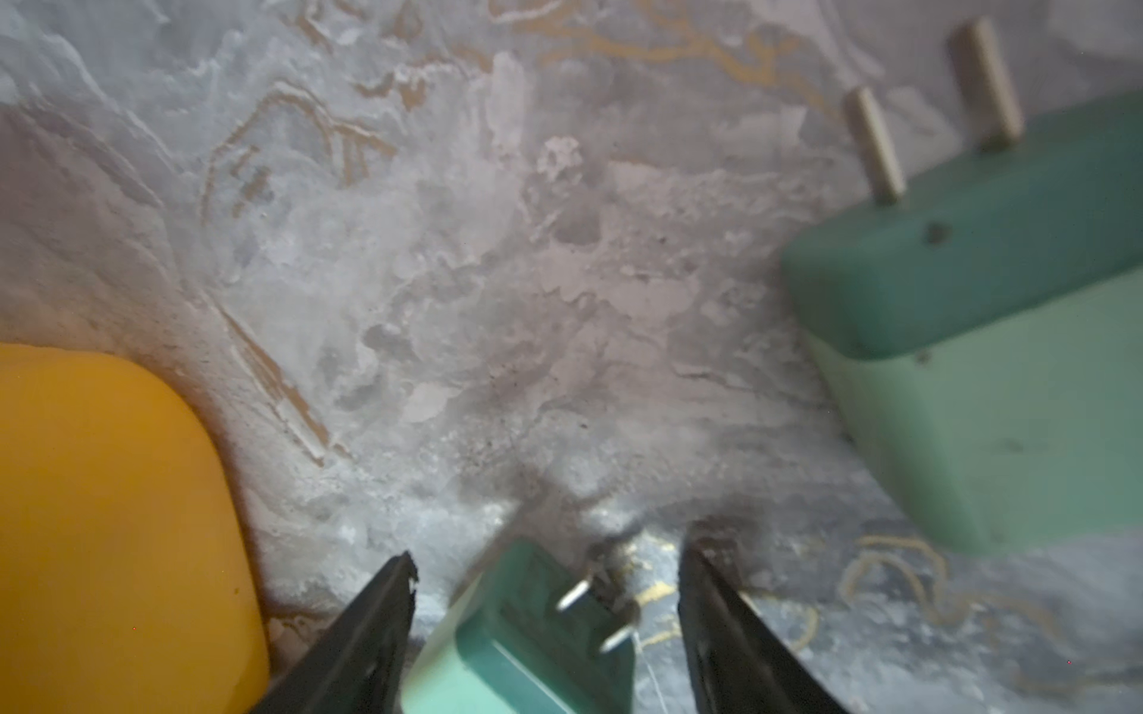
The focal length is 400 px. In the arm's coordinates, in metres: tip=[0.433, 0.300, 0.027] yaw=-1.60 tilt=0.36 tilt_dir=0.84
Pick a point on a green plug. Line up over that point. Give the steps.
Green plug: at (520, 642)
Where the gripper would land: (554, 580)
Error right in the image ~ -0.003 m
Error up in the image ~ -0.001 m
Image right, in the arm's axes = (cos(yaw), sin(yaw)) = (cos(-1.60), sin(-1.60)) = (-0.029, -1.000)
Image up, in the arm's axes = (-sin(yaw), cos(yaw)) = (1.000, -0.029)
Move = error right * image right + error up * image up = -0.003 * (-0.029, -1.000) + (-0.001) * (1.000, -0.029) = (-0.001, 0.003) m
New position = tip + move = (0.433, 0.300) + (-0.001, 0.003) = (0.432, 0.303) m
Distance to move = sqrt((-0.001)**2 + 0.003**2) = 0.003 m
Lined up before moving (within 0.02 m)? 0.003 < 0.02, so yes
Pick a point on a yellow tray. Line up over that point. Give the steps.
Yellow tray: at (105, 525)
Where the gripper would land: (554, 580)
Error right in the image ~ -0.102 m
Error up in the image ~ 0.012 m
Image right, in the arm's axes = (cos(yaw), sin(yaw)) = (cos(-1.60), sin(-1.60)) = (-0.029, -1.000)
Image up, in the arm's axes = (-sin(yaw), cos(yaw)) = (1.000, -0.029)
Move = error right * image right + error up * image up = -0.102 * (-0.029, -1.000) + 0.012 * (1.000, -0.029) = (0.015, 0.102) m
New position = tip + move = (0.433, 0.300) + (0.015, 0.102) = (0.448, 0.402) m
Distance to move = sqrt(0.015**2 + 0.102**2) = 0.103 m
Lined up before moving (within 0.02 m)? 0.103 >= 0.02, so no
